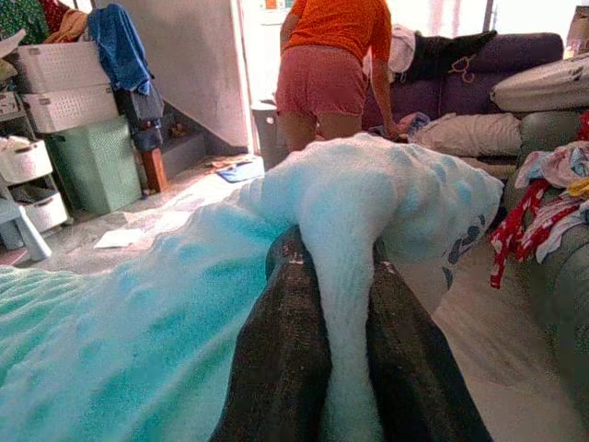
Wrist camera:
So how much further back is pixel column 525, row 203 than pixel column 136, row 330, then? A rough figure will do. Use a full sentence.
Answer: Compared with pixel column 136, row 330, pixel column 525, row 203 is farther from the lens by 1.05 m.
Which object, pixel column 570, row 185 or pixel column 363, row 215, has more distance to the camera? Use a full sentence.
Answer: Between pixel column 570, row 185 and pixel column 363, row 215, the more distant from the lens is pixel column 570, row 185.
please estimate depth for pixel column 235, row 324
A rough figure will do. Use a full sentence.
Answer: Judging by eye, pixel column 235, row 324 is 0.10 m from the camera.
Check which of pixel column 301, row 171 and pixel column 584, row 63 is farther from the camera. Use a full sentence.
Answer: Of pixel column 301, row 171 and pixel column 584, row 63, the one with the larger depth is pixel column 584, row 63.
